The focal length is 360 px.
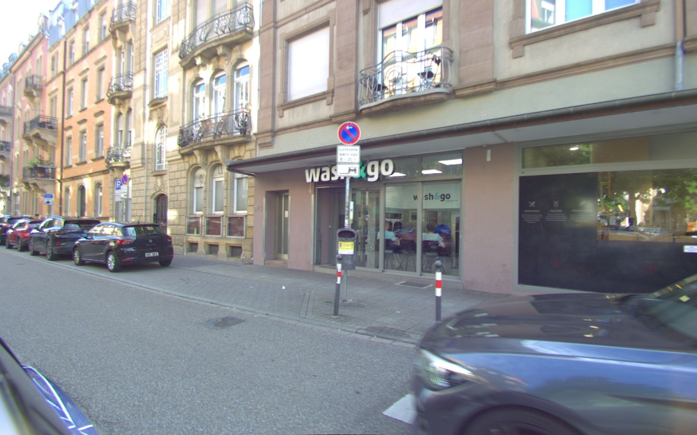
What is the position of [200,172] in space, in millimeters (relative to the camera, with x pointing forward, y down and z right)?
(14986, -1790, -5909)

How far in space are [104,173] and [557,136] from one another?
73.5 ft

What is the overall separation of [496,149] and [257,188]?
7532 mm

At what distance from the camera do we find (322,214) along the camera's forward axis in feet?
35.1

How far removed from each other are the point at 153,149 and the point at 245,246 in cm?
880

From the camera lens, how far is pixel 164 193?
1662cm

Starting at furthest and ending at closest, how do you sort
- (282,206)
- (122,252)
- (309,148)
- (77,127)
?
(77,127) → (282,206) → (122,252) → (309,148)

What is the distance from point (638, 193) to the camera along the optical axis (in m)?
11.1

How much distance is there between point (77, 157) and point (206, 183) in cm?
1558

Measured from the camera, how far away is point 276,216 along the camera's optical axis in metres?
12.0

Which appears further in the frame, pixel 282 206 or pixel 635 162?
pixel 282 206

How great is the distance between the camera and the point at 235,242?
1280 centimetres

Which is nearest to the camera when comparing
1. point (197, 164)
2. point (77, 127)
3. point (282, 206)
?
point (282, 206)

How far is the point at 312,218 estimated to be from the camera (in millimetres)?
10352

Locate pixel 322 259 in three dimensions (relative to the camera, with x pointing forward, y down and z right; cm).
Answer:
(1067, 123, -61)

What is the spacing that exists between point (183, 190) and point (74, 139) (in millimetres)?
15104

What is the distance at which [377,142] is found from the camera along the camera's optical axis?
7762mm

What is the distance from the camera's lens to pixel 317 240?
1047 cm

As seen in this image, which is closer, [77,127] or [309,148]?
[309,148]

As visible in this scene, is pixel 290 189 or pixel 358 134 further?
pixel 290 189

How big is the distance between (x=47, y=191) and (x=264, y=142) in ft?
75.8

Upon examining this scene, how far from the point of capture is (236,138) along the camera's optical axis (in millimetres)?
12522

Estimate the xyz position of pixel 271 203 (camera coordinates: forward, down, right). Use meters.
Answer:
(11.96, -0.40, -2.37)
